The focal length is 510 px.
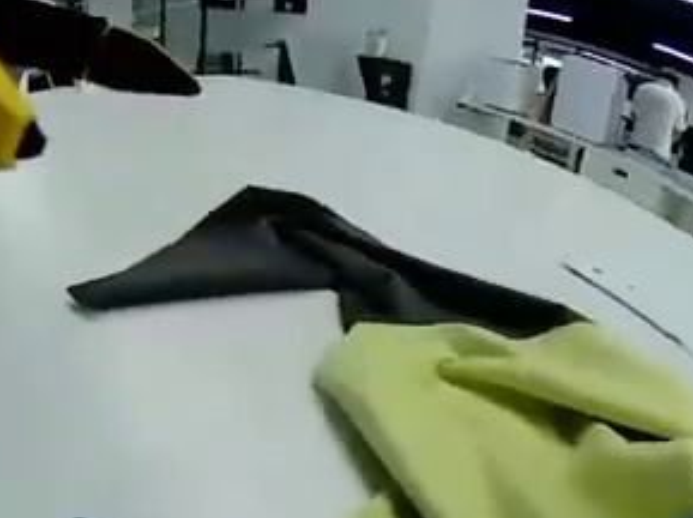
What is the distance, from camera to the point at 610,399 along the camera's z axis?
0.659ft

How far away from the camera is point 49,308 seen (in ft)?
0.755

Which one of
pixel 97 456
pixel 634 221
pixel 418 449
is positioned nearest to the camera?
pixel 97 456

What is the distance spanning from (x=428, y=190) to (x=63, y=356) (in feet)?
1.392

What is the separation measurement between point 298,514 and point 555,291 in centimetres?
28.4

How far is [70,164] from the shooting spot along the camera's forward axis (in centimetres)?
49.7

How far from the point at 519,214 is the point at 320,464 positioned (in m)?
0.440

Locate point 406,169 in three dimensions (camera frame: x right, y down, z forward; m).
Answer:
(0.077, -0.114, 0.627)

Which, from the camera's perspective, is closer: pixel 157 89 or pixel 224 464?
pixel 224 464

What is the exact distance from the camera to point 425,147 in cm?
80.5

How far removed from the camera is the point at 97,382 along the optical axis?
184 millimetres

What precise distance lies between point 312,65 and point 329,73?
170 mm

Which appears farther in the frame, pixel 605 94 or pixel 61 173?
pixel 605 94

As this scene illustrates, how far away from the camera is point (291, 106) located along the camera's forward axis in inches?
41.55

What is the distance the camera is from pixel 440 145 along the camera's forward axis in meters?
0.860

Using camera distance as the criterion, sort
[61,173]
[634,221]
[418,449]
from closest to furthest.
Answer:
[418,449] → [61,173] → [634,221]

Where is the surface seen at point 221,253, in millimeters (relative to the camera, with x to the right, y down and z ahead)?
(-70, -4, 283)

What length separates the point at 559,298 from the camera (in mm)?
350

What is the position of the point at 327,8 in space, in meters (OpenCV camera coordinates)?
(-0.034, -1.672, 3.055)

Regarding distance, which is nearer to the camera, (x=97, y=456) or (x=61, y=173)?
(x=97, y=456)

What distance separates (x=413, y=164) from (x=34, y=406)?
1.864 feet

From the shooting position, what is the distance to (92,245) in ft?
1.001

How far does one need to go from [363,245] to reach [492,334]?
102 millimetres
